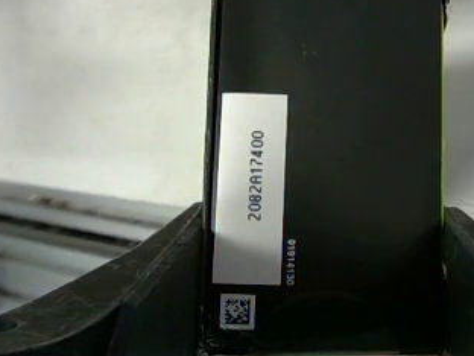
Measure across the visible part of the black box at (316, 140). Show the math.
Actual span: about 5.0 cm
Endpoints: (207, 140), (441, 140)
Span in pixels = 441 - 207 = 234 px
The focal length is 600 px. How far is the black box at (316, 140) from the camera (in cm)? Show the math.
Distance from the camera = focal length * actual span / span in pixels = 600 * 5.0 / 234 = 12.8 cm
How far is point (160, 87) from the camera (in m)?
0.36
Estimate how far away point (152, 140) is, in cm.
36.9
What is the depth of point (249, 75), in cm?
12.6
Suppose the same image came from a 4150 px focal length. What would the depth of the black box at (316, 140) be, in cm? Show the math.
Distance from the camera = focal length * actual span / span in pixels = 4150 * 5.0 / 234 = 88.7 cm
